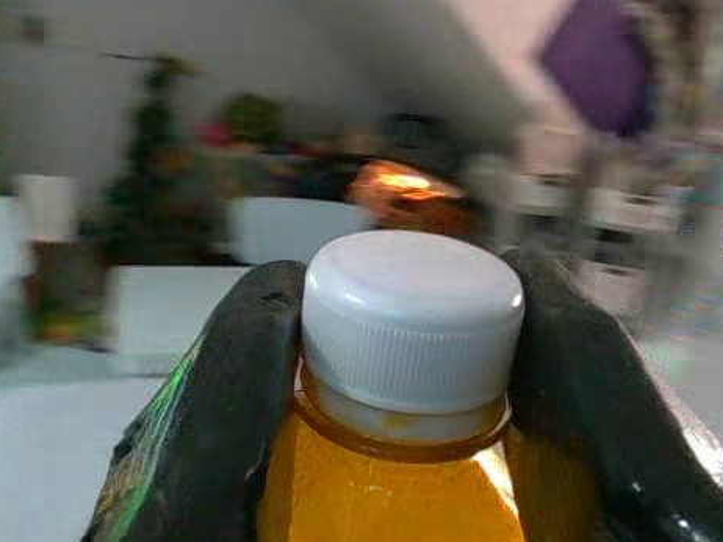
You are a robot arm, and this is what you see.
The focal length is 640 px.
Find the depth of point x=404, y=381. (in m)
around 0.074 meters
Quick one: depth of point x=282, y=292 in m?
around 0.083 meters
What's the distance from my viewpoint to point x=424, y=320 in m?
around 0.072 meters
